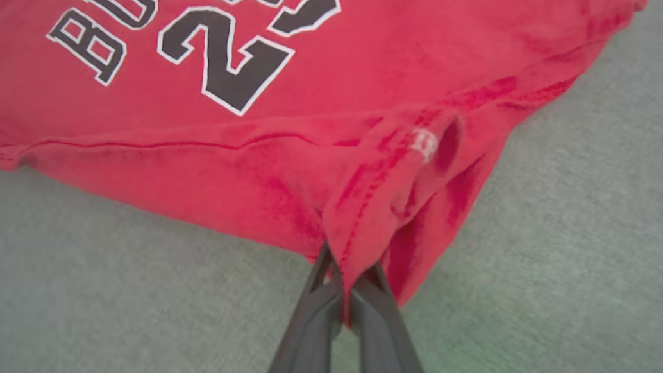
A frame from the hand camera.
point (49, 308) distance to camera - 16 centimetres
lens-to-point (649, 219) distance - 14 centimetres
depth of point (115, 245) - 16 centimetres
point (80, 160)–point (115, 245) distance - 5 centimetres
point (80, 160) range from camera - 16 centimetres
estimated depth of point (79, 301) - 15 centimetres
